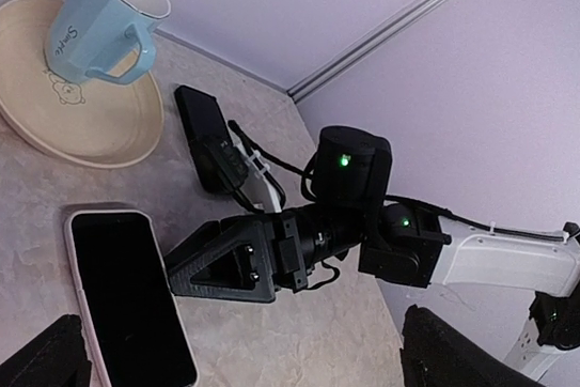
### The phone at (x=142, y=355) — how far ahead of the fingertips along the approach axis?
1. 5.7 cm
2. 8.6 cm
2.

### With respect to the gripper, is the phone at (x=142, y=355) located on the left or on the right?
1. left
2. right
1.

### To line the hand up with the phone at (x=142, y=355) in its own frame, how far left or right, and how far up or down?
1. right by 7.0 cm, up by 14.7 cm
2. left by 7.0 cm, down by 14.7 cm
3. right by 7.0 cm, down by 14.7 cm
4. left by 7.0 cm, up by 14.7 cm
2.

